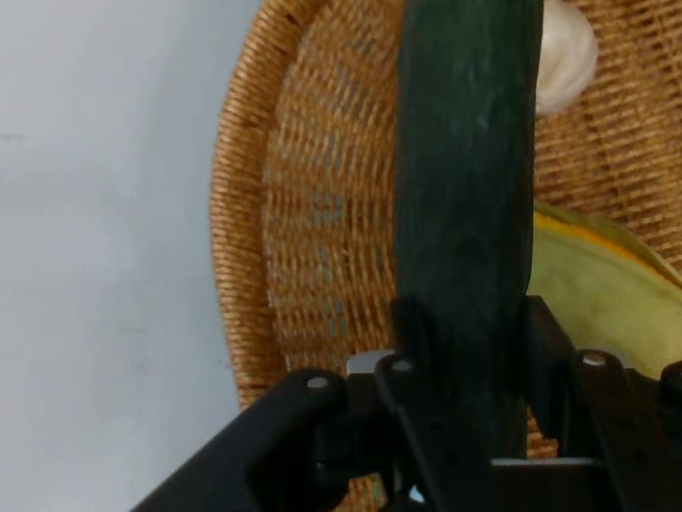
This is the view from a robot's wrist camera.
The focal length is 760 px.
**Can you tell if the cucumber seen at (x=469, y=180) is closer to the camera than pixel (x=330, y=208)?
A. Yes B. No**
A

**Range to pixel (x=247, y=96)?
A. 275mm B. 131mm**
A

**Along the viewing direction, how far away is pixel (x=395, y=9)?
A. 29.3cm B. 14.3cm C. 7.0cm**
A

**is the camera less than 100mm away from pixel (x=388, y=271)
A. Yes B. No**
B

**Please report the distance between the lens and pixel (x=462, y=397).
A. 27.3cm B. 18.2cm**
B

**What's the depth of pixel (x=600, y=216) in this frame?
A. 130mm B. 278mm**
B

